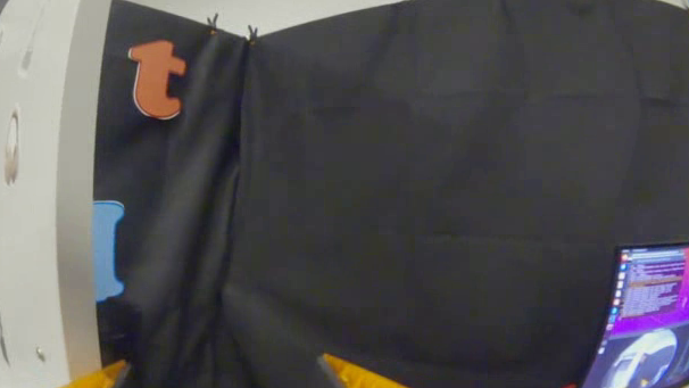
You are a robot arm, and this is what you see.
The range from the camera to the surface at (182, 250) is 37 inches.
The range from the camera to the surface at (408, 137) is 33 inches.
The range from the camera to the surface at (251, 351) is 37 inches.
The range from the camera to the surface at (540, 256) is 27 inches.
The range from the camera to the surface at (118, 17) is 33 inches.
The range from the camera to the surface at (340, 333) is 33 inches.
distance from the surface at (408, 137) to the surface at (118, 17) is roughly 35 inches
Seen from the camera, the surface at (415, 99) lies at a depth of 33 inches.
